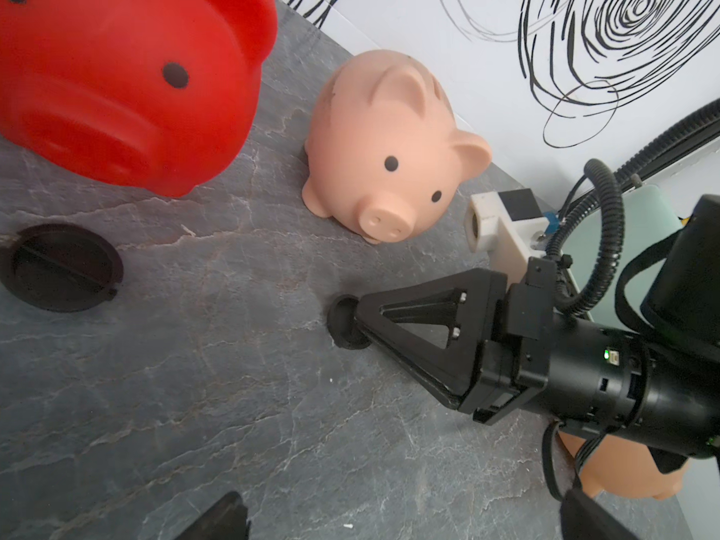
Input: Calculate the gripper-frame translation, excluding approach, that aligns the gripper with the round black plug located at (59, 268).
A) 13.5 cm to the left, 4.0 cm up B) 13.5 cm to the right, 4.0 cm up C) 13.5 cm to the right, 4.0 cm down D) 13.5 cm to the left, 4.0 cm down
Output: A
Input: What's the distance from my viewpoint to the round black plug located at (59, 268)?
A) 13.3 cm B) 24.3 cm C) 44.2 cm
Output: A
